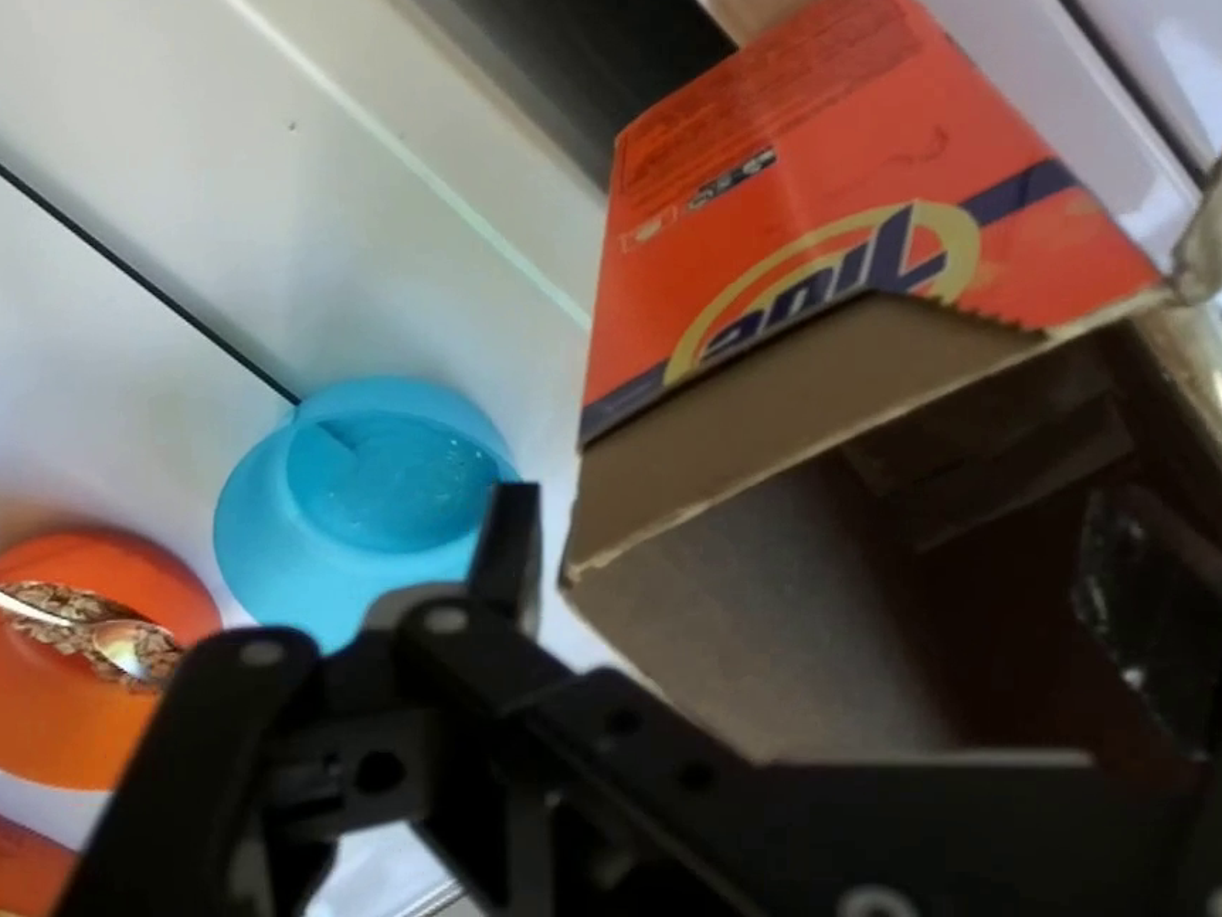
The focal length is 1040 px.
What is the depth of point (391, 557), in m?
0.441
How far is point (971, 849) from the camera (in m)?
0.085
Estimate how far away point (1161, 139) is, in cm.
35.9
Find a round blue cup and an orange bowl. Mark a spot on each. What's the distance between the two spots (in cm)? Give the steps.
Round blue cup: at (350, 510), depth ~ 43.3 cm
Orange bowl: at (16, 699), depth ~ 45.0 cm
Offset in the image plane ~ 17.1 cm
Depth offset = 45.0 - 43.3 = 1.7 cm
Distance = sqrt(offset in the image plane**2 + depth offset**2) = sqrt(17.1**2 + 1.7**2) = 17.2 cm
